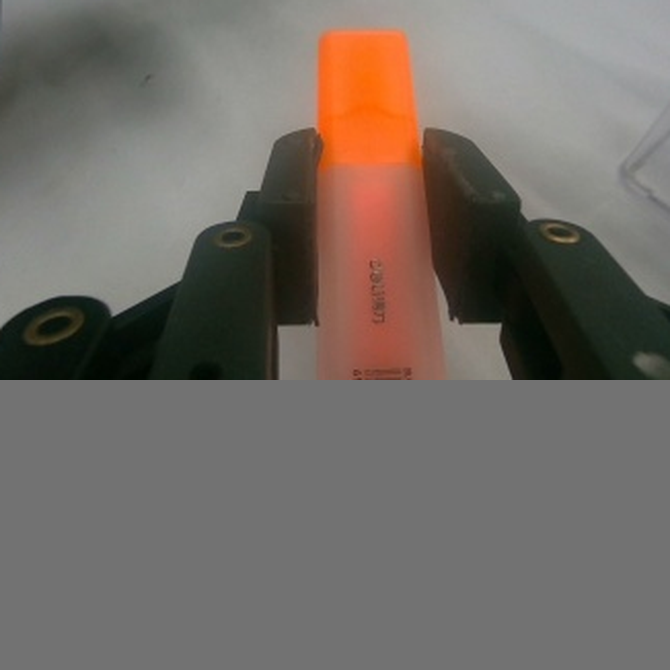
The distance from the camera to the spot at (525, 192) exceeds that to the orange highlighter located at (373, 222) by 59 mm.
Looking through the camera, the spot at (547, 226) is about 74 mm away.
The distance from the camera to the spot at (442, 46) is 193 mm.
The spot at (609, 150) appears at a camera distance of 157 mm.
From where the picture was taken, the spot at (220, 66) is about 197 mm away.
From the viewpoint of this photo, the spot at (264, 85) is 190 mm away.
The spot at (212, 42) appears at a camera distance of 207 mm.
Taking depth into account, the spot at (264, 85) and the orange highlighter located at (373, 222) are 116 mm apart.
